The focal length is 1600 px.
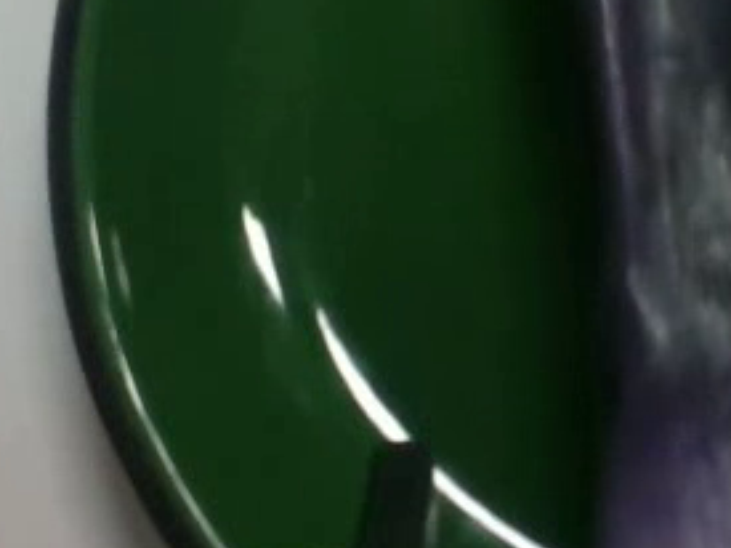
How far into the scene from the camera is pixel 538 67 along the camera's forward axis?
0.258m

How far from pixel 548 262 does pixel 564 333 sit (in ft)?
0.038

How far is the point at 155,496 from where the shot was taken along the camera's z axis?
23.3 cm

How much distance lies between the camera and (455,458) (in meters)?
0.251

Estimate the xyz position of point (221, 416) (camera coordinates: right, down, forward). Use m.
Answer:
(-0.021, 0.021, 0.241)

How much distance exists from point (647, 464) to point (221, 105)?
8.9 centimetres

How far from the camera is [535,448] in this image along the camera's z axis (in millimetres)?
249

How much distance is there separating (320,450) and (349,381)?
0.013m

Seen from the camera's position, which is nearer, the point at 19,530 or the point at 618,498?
the point at 618,498

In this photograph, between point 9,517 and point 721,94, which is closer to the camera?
point 721,94

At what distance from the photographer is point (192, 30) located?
0.837 feet

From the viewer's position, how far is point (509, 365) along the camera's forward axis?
25.2 cm

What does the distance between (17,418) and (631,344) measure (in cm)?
10.6

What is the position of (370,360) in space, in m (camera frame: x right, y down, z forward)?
(0.001, 0.014, 0.254)

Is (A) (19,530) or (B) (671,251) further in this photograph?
(A) (19,530)

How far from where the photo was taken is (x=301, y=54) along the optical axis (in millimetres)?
260

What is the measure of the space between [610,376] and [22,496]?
0.335 feet

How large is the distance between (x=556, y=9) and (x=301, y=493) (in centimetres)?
8.7

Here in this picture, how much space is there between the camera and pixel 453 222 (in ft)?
0.841

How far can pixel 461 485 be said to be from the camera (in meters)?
0.250

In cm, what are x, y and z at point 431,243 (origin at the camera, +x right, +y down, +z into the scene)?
(1.1, -0.5, 25.6)
